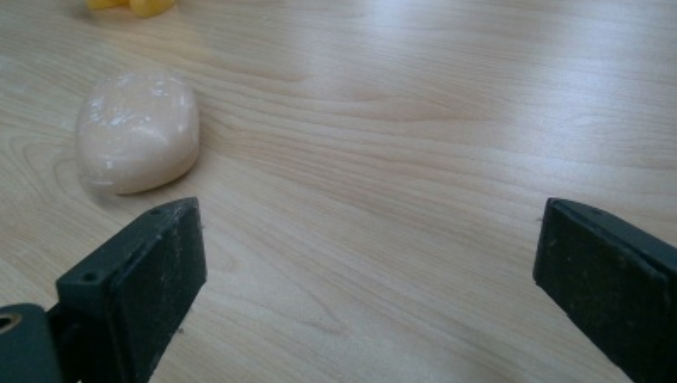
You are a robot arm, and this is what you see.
Question: Please compute the straight-line distance between the surface at x=36, y=186 and the surface at x=276, y=104. A rough figure will do.
Answer: about 0.13m

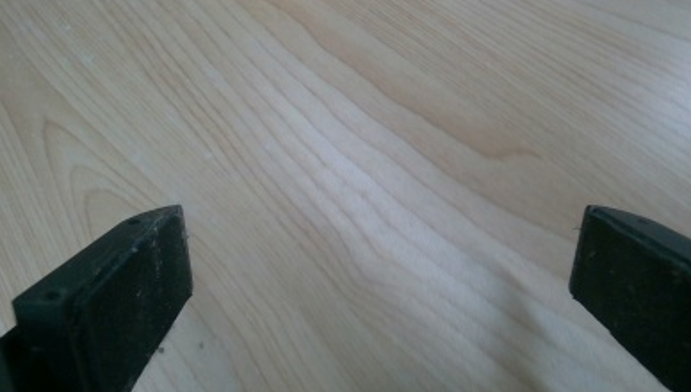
Question: Please compute the straight-line distance between the surface at x=328, y=268 and the surface at x=586, y=75. A rough figure will do.
Answer: about 0.12m

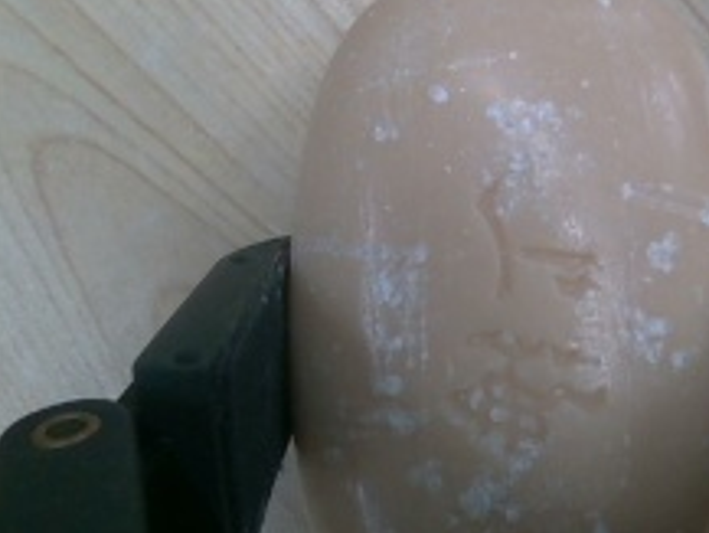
Question: Please compute the straight-line distance between the surface at x=305, y=37 and the surface at x=504, y=299. A rough figure will do.
Answer: about 0.06m

